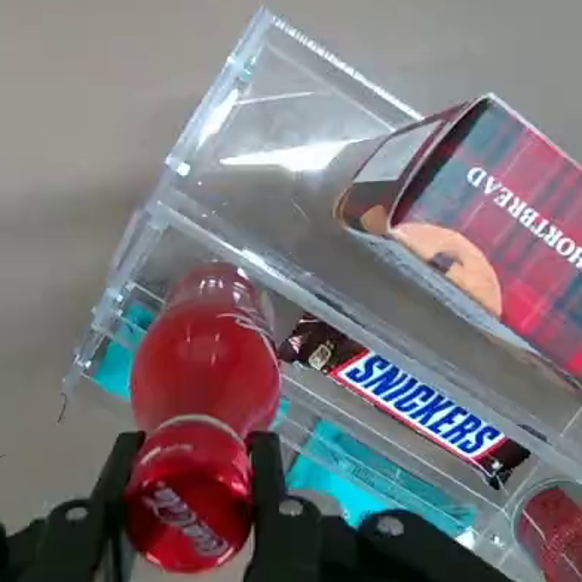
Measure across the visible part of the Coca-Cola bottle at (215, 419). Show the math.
Real size: about 4.0 cm
Edges: (133, 415), (270, 422)
Size in the image = sqrt((270 - 133)^2 + (422 - 415)^2) = 137 px
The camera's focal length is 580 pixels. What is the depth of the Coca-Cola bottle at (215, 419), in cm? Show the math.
Distance from the camera = focal length * real size / size in the image = 580 * 4.0 / 137 = 16.9 cm
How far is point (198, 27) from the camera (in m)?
0.349
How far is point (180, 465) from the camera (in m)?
0.116
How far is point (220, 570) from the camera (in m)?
0.405
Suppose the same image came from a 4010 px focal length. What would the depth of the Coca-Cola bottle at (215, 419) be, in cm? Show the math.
Distance from the camera = focal length * real size / size in the image = 4010 * 4.0 / 137 = 117.1 cm
